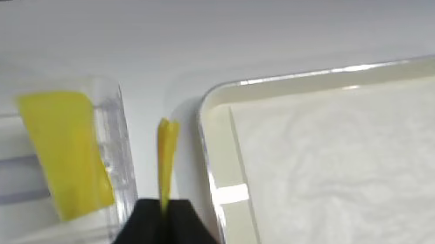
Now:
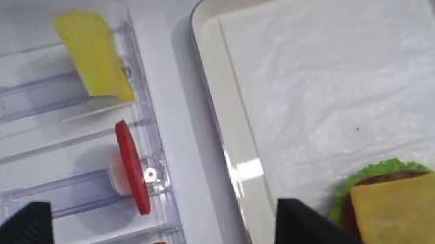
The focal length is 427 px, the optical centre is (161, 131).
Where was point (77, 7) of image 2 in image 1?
[45, 67]
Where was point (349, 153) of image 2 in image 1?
out of view
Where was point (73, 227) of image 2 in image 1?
out of view
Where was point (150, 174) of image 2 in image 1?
out of view
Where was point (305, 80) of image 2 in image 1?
[330, 199]
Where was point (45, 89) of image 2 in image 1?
out of view
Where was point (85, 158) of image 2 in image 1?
out of view
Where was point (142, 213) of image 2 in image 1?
out of view
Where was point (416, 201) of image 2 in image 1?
out of view
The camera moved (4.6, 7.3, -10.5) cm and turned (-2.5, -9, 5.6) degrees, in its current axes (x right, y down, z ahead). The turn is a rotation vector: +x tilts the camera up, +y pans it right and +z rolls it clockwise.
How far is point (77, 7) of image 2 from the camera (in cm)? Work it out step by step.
In image 1: (45, 67)
Lens distortion: small
Corrected for the turn = (45, 67) rotated by (2.5, 9, -5.6) degrees = (108, 58)
Disparity in y = 58 − 7 = 51 px
Pixels from centre = 58 − 131 = -73 px
Depth = (focal length × move down − pixels from centre × move ahead) / disparity = (427 × 7.3 − (-73) × (-10.5)) / 51 = (3117.1 − 766.5) / 51 = 2350.6 / 51 = 46.1 cm
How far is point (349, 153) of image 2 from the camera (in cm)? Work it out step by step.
In image 1: out of view, so can't triangulate
Depth by eye ≈ 39.8 cm
